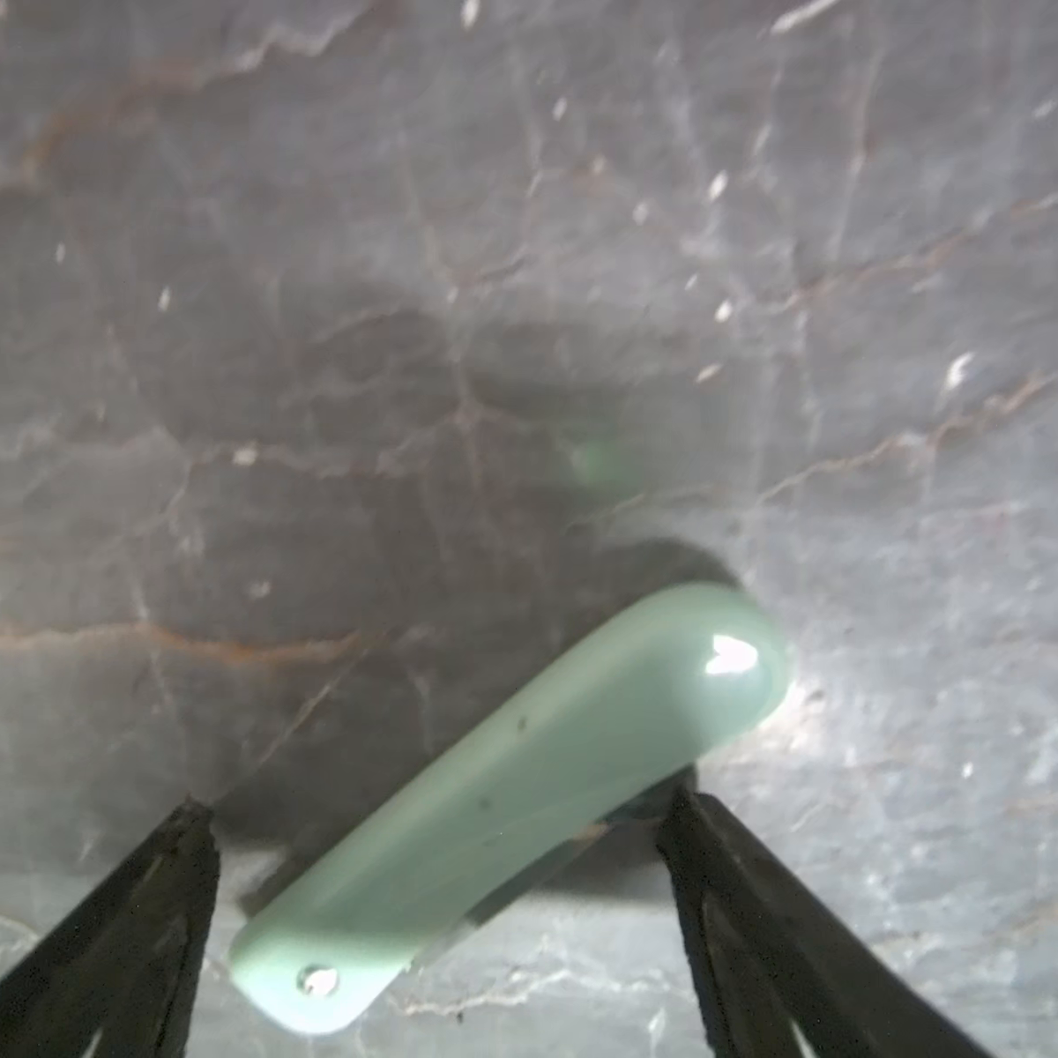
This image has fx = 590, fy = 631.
Measured end to end, the mint-teal fruit knife at 672,681 is approximately 4 in.
The mint-teal fruit knife at 672,681 appears at a camera distance of 3 in.
